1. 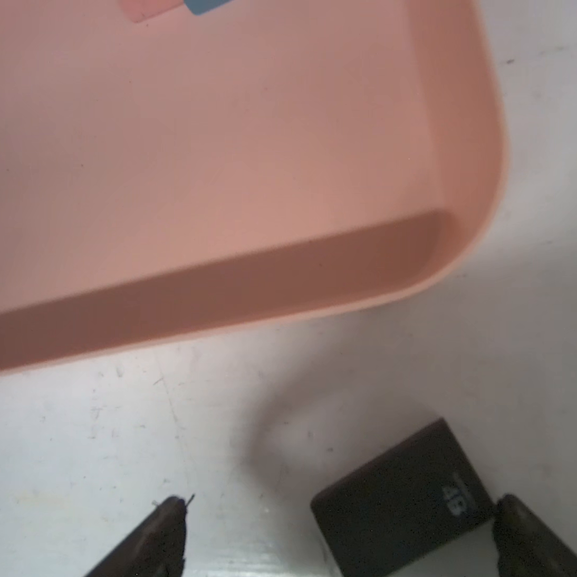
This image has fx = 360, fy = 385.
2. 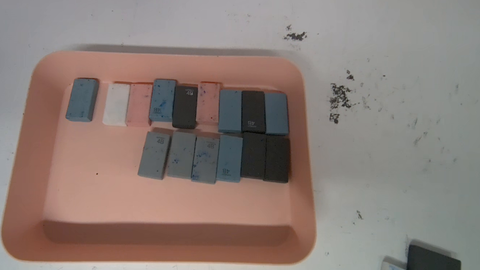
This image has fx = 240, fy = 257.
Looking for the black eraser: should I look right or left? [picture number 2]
right
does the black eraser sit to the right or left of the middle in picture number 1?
right
